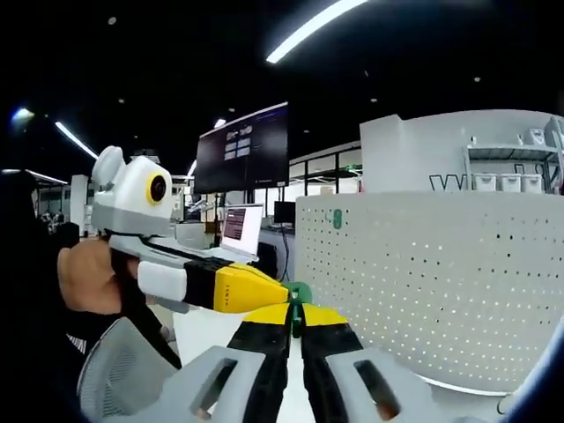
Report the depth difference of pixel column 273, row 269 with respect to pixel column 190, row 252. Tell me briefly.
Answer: It's 257.8 cm farther away.
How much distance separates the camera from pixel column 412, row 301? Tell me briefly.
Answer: It's roughly 25.8 cm from the lens.
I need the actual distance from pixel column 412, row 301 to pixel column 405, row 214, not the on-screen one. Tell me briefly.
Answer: Looks like 15.9 cm.
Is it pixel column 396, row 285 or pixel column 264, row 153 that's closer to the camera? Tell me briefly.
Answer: It's pixel column 396, row 285.
